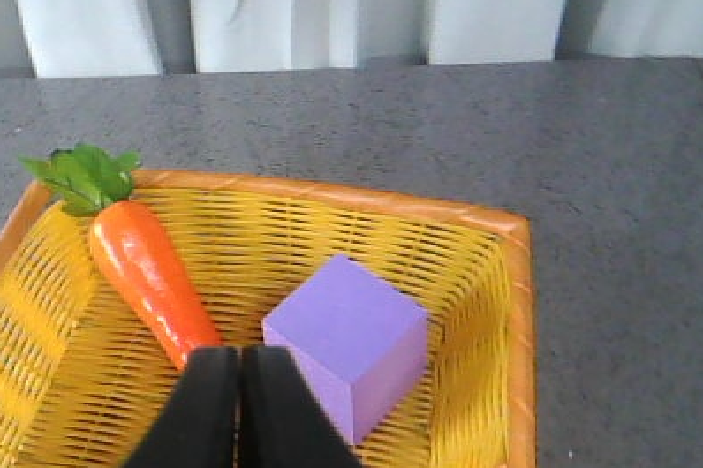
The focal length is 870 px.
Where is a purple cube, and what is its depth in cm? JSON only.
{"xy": [355, 334], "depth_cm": 42.9}
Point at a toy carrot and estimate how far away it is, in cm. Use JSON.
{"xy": [131, 249], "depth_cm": 48.0}
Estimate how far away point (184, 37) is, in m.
0.691
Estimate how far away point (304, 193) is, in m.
0.498
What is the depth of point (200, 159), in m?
0.633
